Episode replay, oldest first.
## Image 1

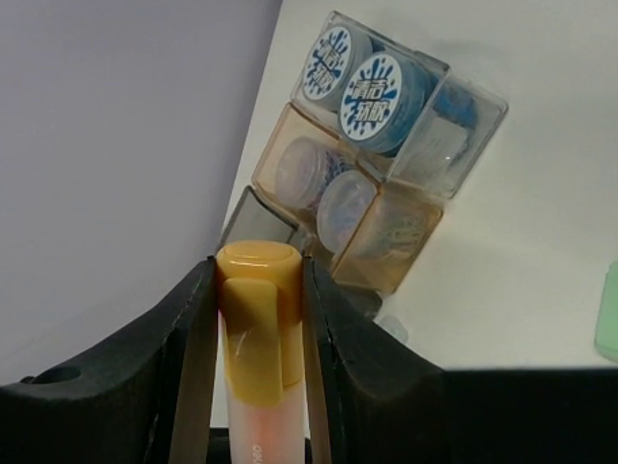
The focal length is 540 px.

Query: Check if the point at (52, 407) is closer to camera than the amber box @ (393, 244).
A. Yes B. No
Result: A.
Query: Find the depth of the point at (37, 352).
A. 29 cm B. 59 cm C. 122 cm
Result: B.
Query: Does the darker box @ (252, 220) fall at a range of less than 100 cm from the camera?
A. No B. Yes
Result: B.
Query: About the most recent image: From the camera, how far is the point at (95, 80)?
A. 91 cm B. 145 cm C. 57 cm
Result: C.
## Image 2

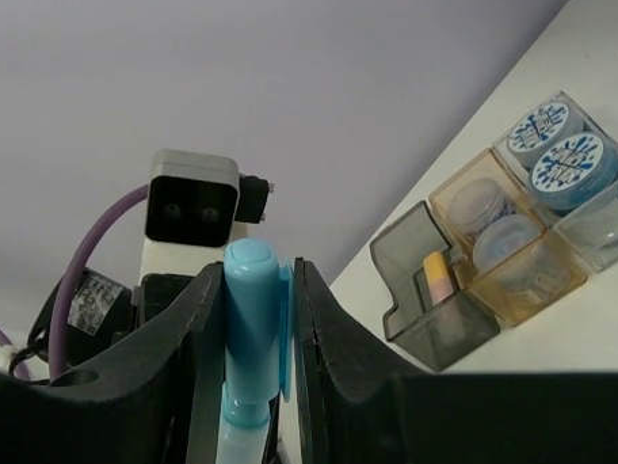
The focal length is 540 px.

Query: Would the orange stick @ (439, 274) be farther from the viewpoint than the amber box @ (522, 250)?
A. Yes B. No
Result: A.
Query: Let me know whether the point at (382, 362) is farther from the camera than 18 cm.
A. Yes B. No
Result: B.
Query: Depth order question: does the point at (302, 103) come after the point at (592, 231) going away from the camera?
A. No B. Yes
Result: B.
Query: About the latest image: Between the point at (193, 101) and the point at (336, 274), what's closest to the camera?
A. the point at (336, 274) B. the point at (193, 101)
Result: B.
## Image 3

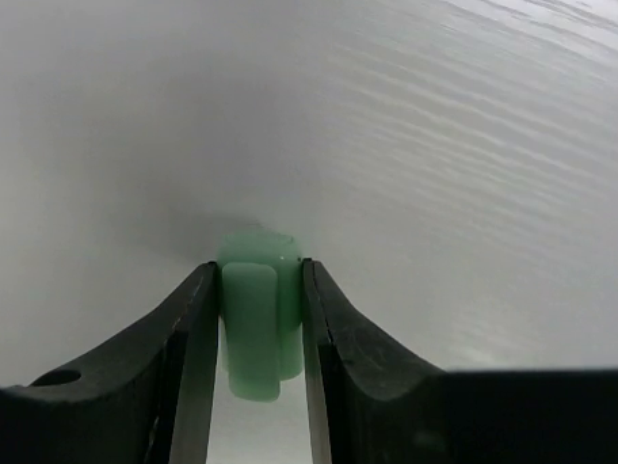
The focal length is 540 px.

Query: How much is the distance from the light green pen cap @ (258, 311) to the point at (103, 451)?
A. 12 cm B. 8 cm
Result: B.
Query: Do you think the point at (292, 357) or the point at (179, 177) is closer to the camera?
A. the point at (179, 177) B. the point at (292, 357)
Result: B.
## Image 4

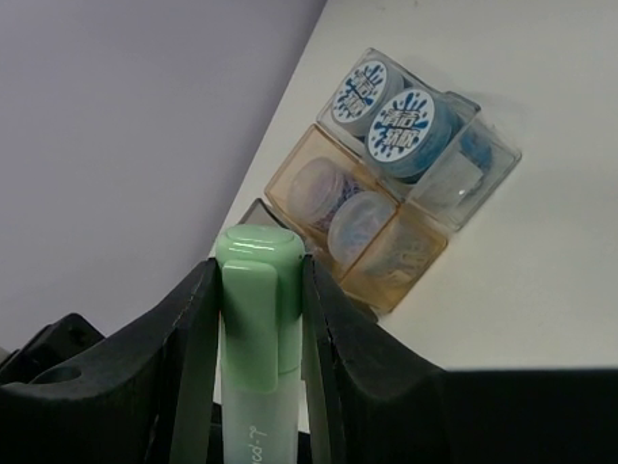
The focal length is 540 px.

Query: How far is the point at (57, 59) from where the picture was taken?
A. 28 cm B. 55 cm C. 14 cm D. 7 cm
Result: B.
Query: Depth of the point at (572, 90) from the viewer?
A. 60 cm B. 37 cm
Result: B.
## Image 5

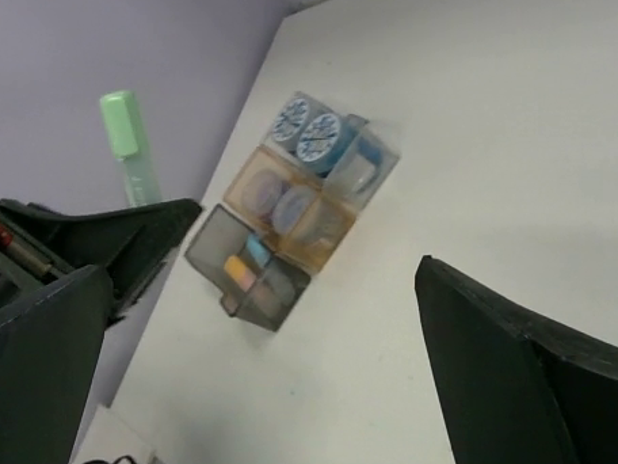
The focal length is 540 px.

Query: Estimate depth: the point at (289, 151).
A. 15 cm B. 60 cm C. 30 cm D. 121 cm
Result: B.
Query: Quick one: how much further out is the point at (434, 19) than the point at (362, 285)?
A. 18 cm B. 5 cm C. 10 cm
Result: C.
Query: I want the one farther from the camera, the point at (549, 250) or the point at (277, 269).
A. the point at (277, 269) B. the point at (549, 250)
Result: A.
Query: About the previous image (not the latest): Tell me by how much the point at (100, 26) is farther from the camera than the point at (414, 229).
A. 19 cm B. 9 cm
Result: A.
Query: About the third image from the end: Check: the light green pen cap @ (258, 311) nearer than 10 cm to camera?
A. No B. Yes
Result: A.
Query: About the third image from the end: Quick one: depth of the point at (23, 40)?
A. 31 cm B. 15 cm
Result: B.
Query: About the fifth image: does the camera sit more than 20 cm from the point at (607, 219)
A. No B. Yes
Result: B.
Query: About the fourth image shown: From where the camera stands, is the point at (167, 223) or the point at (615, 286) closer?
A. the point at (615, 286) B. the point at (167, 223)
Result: A.
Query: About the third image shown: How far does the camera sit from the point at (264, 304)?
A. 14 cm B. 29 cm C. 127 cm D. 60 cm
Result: A.
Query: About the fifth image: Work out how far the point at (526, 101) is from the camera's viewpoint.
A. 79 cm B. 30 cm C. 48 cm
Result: C.
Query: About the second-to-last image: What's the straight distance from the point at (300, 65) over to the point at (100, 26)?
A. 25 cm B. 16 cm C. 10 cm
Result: A.
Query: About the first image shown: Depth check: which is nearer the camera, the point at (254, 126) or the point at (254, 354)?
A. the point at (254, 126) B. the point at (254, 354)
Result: B.
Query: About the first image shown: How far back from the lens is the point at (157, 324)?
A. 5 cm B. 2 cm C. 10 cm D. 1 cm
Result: C.
